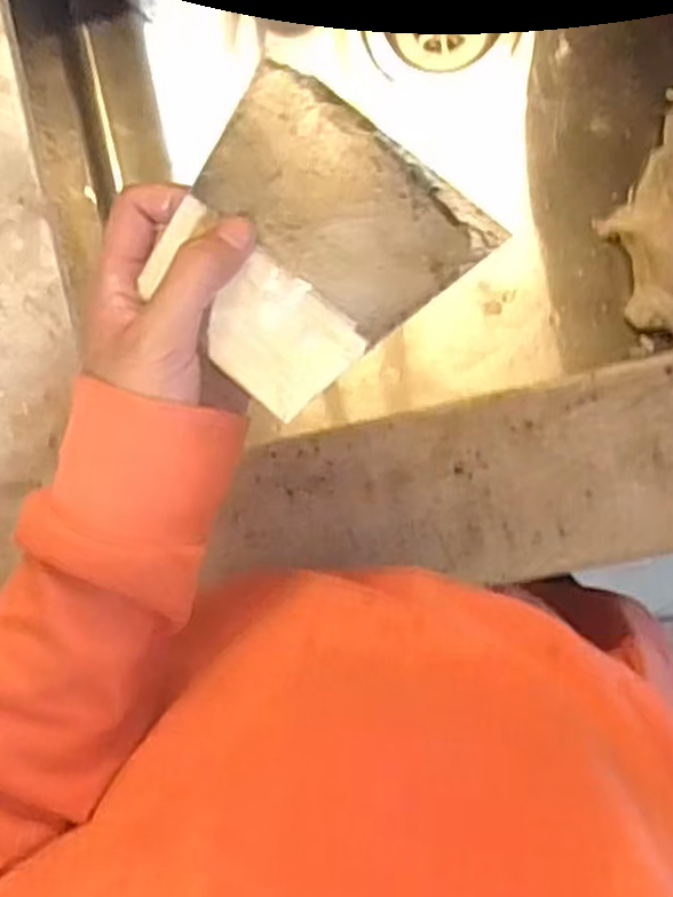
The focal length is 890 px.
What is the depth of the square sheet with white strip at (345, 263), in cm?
32.0
